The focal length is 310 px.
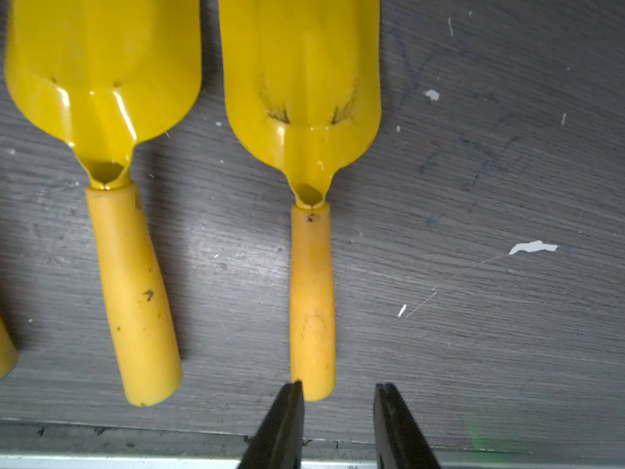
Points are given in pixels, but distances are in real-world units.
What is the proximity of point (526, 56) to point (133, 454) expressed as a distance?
298 mm

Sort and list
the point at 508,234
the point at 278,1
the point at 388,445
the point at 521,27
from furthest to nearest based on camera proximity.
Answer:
1. the point at 508,234
2. the point at 521,27
3. the point at 278,1
4. the point at 388,445

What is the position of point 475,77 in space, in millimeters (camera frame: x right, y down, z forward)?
(82, -73, 143)

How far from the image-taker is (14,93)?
0.115 metres

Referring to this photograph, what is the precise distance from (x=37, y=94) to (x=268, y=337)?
0.447ft

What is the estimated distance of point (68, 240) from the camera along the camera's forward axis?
0.158m

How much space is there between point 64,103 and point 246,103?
5.8cm

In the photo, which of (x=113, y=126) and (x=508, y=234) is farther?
(x=508, y=234)

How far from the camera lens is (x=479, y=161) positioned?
15.6cm

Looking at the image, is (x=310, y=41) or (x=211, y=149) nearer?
(x=310, y=41)

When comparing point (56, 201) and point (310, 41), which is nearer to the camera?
point (310, 41)

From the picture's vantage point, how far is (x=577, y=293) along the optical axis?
0.187 metres

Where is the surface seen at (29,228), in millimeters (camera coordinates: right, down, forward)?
(-126, -3, 156)

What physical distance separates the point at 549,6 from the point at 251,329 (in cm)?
21.7

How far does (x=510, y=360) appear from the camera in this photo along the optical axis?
0.199 metres

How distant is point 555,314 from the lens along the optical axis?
0.191 m

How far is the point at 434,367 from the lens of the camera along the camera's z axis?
7.73 inches

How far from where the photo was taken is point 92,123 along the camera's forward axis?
117 millimetres

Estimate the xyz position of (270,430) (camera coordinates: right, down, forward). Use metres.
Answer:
(-0.009, 0.044, 0.078)

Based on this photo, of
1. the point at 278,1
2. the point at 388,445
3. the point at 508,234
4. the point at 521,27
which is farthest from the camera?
the point at 508,234

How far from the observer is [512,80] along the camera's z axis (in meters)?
0.144

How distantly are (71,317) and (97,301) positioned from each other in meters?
0.015

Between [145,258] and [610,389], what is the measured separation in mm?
322
